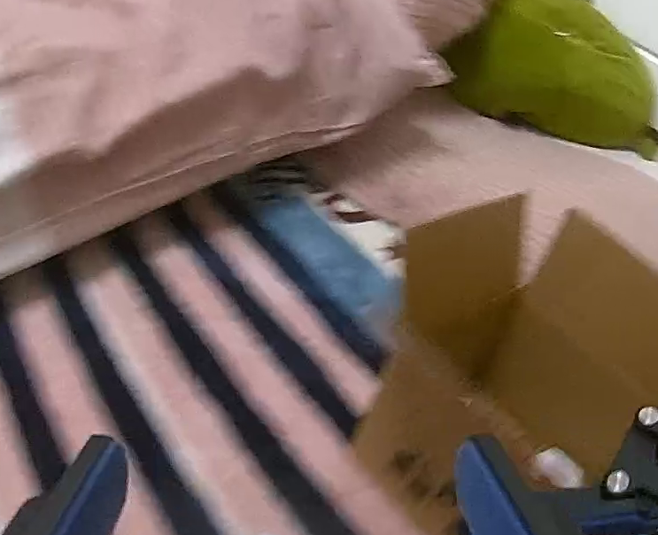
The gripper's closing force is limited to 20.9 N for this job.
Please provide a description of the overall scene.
The photo shows a soft pink surface resembling a bed, with striped fabric in pink and dark navy, a large pink pillow or cushion, and a rounded green object towards the back. An open cardboard box stands on the right, and parts of a gripper with blue surfaces are visible along the lower edge. The image is somewhat blurred.

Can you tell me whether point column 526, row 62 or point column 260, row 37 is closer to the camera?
Point column 260, row 37

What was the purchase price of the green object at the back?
The photo cannot show its price.

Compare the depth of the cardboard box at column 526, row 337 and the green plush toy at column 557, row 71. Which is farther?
The green plush toy

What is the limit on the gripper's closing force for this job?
The closing force is limited to 20.9 N.

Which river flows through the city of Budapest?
The Danube.

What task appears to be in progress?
Possibly handling items around an open box.

